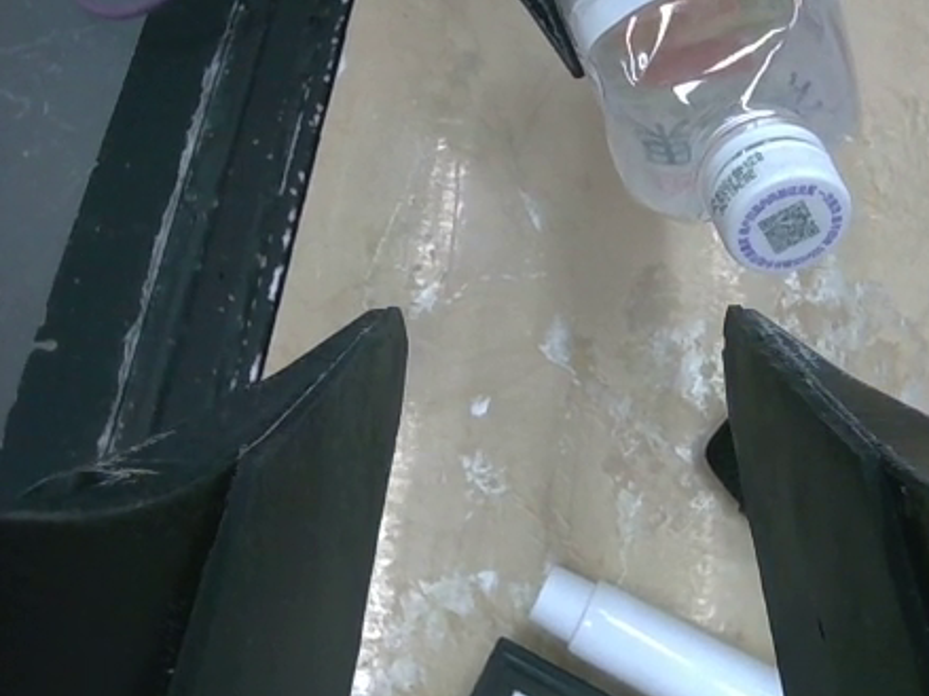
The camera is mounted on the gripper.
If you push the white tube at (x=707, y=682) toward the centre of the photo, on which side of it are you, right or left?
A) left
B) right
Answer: B
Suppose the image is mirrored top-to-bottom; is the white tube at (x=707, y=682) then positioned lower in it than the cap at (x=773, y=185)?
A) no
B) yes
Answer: A
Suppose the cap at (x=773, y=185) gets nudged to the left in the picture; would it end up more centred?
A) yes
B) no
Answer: A
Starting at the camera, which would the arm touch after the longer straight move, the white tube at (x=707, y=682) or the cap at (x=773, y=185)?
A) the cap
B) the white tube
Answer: B
